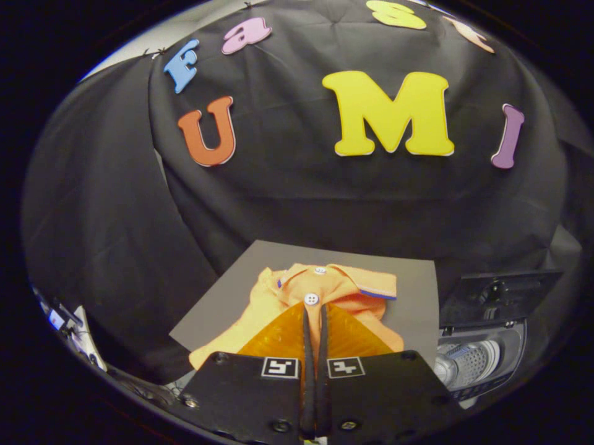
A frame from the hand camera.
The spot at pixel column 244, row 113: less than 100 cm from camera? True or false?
true
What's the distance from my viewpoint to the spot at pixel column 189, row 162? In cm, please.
roughly 74.0 cm
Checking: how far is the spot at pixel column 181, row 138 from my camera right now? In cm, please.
roughly 68.0 cm
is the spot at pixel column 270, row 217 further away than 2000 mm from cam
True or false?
false
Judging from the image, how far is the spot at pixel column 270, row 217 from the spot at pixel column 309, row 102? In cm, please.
roughly 51.6 cm
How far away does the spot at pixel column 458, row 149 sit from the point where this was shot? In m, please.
roughly 0.411 m
